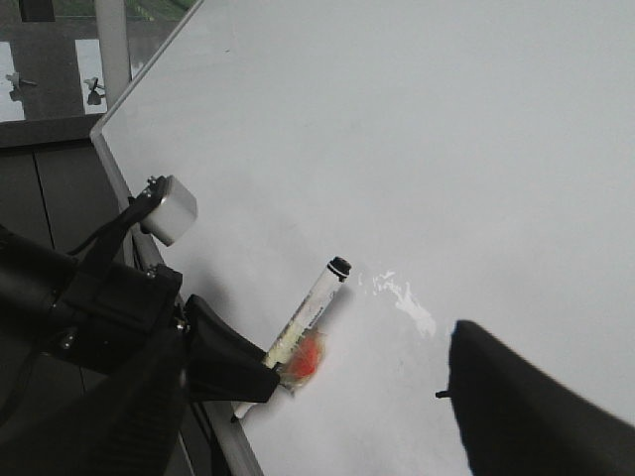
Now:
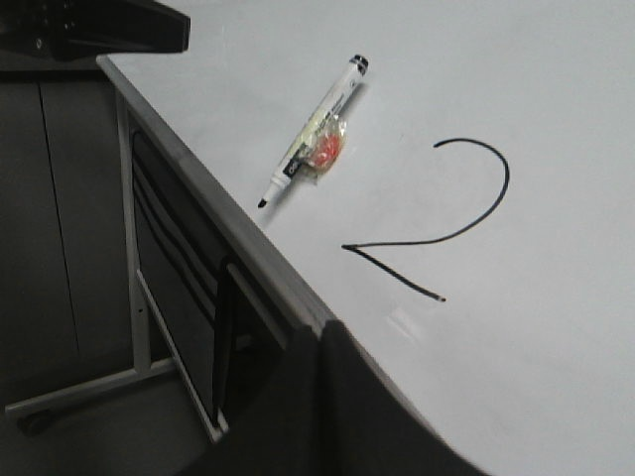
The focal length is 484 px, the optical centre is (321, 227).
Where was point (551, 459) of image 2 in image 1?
out of view
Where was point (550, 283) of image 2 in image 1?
out of view
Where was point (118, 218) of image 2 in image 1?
hidden
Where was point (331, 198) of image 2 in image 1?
[307, 433]
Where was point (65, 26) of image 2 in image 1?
moved
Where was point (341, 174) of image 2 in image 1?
[319, 401]
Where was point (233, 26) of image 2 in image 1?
[217, 146]
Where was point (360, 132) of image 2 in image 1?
[341, 348]
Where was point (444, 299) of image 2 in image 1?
out of view
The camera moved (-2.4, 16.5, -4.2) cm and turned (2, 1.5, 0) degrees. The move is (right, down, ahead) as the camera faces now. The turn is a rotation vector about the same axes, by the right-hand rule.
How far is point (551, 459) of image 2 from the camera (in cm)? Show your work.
In image 1: out of view, so can't triangulate
Depth ~ 20.7 cm
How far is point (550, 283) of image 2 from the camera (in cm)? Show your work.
In image 1: out of view, so can't triangulate
Depth ~ 23.9 cm
